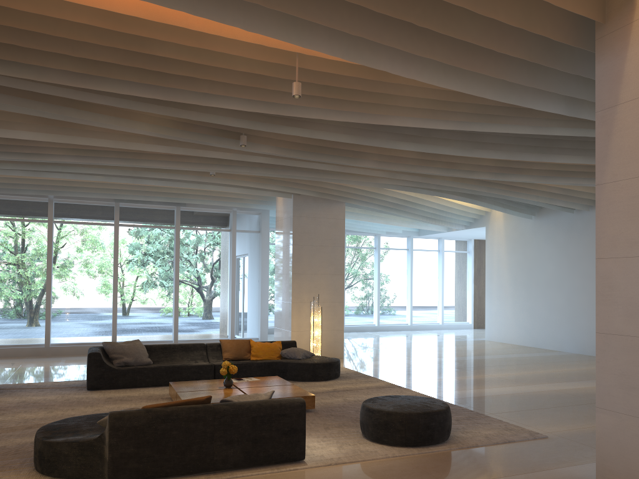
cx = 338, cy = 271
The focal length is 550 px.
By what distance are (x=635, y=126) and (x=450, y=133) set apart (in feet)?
11.3

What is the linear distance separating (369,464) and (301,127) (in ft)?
13.4

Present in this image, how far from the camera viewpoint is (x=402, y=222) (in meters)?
17.2

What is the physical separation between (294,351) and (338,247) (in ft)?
11.1

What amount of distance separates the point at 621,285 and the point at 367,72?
331 cm

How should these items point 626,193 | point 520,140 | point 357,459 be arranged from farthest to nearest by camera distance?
point 520,140
point 357,459
point 626,193

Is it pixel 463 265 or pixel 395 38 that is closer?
pixel 395 38

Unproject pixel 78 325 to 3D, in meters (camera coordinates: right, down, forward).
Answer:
(-5.97, 1.25, 12.70)

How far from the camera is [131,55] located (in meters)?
5.21

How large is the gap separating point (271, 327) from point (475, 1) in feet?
49.5

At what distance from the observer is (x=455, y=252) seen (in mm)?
21500

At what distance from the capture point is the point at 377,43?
4791 millimetres

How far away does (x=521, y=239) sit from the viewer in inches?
617

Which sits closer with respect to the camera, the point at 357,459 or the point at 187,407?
the point at 187,407

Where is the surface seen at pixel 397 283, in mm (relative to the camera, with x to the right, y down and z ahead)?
(2191, 446, 20503)

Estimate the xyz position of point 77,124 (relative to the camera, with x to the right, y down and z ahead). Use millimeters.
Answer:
(-3461, -1946, 7321)

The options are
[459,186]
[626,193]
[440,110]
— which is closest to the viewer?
[626,193]

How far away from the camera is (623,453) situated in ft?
14.5

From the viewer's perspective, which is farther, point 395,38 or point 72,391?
point 72,391

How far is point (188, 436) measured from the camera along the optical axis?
4.59 m

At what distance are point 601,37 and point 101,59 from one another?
4424 millimetres

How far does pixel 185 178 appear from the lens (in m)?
9.99

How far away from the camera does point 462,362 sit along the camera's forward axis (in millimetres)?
11892
